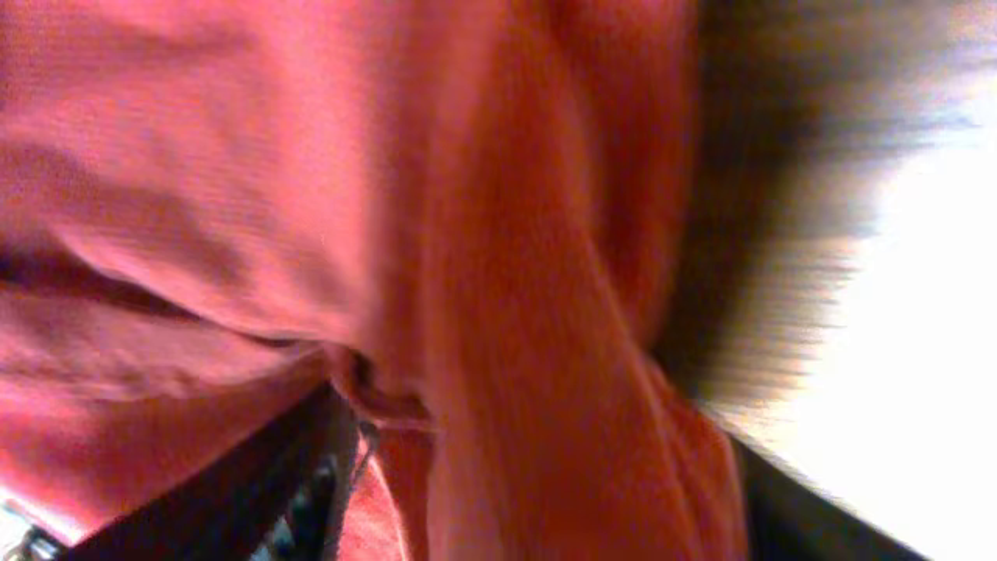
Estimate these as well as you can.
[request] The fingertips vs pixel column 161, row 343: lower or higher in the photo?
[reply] lower
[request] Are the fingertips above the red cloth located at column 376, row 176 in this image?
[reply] no
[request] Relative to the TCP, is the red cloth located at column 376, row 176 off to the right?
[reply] no
